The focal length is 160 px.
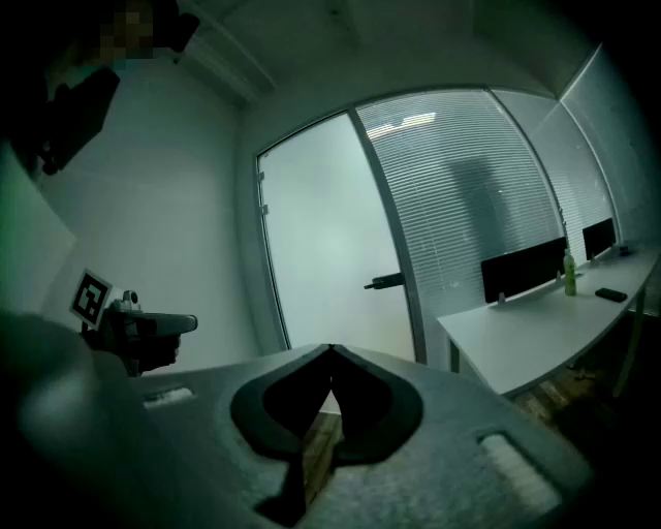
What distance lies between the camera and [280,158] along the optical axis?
3.635 feet

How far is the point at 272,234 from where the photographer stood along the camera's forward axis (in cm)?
111.9

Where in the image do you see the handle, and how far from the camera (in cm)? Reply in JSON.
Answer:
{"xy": [384, 281], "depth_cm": 84.0}

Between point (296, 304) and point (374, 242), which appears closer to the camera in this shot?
point (374, 242)

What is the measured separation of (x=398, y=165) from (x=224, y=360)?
172.8cm

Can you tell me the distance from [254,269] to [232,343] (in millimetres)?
590

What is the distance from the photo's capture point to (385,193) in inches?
32.46

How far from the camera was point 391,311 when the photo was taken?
0.848 m

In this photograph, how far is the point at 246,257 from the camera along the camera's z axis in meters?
1.174

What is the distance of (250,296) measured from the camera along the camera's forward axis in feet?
3.804

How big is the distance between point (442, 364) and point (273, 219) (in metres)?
1.498

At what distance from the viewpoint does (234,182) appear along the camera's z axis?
1248 mm

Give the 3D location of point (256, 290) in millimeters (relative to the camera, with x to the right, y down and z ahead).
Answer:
(-594, 213, 1136)

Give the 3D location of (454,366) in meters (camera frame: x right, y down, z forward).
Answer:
(0.658, 0.554, 0.620)

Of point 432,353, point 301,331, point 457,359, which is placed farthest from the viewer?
point 301,331

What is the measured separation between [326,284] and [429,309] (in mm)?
619

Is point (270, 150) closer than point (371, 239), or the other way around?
point (371, 239)

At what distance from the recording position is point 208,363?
764 mm
